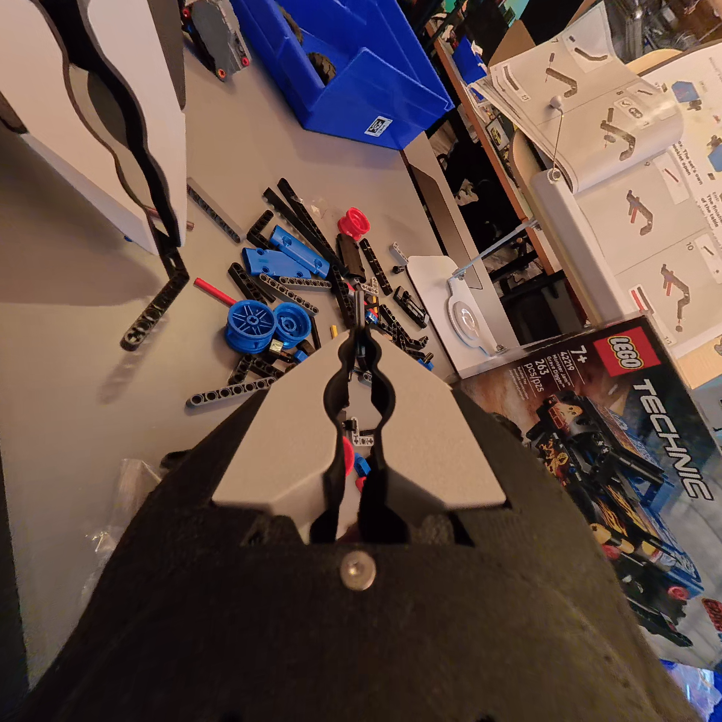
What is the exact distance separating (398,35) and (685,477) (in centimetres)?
68.8

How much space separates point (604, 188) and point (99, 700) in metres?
0.449

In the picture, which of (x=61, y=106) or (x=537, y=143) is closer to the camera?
(x=61, y=106)

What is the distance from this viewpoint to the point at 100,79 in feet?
0.428

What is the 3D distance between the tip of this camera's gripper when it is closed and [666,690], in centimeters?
13.3

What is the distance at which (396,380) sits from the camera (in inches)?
3.89

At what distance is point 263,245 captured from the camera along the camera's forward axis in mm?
248

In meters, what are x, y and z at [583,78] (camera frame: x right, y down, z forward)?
(0.240, -0.304, 0.326)

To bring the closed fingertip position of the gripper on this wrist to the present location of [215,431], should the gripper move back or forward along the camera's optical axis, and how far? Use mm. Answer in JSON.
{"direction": "back", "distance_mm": 73}

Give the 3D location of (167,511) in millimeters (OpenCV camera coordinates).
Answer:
(-39, 30, 61)

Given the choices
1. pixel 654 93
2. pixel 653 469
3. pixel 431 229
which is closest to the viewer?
pixel 653 469

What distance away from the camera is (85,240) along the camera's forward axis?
171 mm

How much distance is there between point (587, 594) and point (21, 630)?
0.179 m

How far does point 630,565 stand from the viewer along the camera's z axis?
9.60 inches

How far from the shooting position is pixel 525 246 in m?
2.610

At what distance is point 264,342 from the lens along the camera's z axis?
20.4cm

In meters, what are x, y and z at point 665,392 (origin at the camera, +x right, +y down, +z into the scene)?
(0.215, 0.022, 0.214)

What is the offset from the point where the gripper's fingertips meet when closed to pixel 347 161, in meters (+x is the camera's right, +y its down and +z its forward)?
(-0.019, -0.251, 0.253)

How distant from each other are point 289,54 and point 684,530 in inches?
21.55

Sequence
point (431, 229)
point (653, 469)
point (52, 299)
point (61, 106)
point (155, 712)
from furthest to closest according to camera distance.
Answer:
point (431, 229)
point (653, 469)
point (52, 299)
point (61, 106)
point (155, 712)

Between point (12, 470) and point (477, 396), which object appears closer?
point (12, 470)

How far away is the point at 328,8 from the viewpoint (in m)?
0.445

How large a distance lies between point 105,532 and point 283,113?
41.7 centimetres

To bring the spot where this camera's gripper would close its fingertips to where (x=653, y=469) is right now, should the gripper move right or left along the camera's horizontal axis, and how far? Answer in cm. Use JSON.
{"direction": "right", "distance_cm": 21.6}

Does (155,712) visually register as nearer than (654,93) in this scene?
Yes

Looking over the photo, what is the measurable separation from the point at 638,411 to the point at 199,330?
0.317 m

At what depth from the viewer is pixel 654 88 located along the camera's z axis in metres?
0.307
